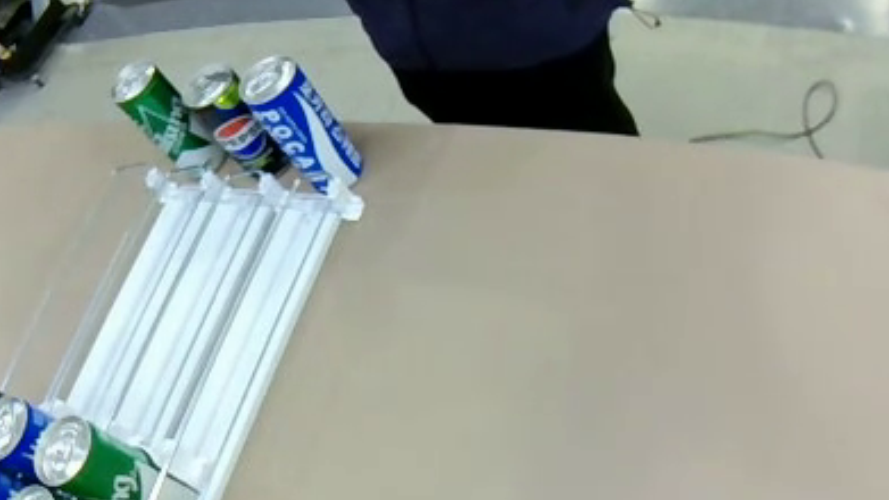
**teleop here, will the can at x=298, y=119 fit between the pads at 1 in open?**
Nope.

**Let me check the distance from the can at x=298, y=119 to the rack at x=187, y=323. Report lengths in inches.**
8 in.

**What is the depth value of the rack at x=187, y=323? Report lengths in inches.**
29 in.

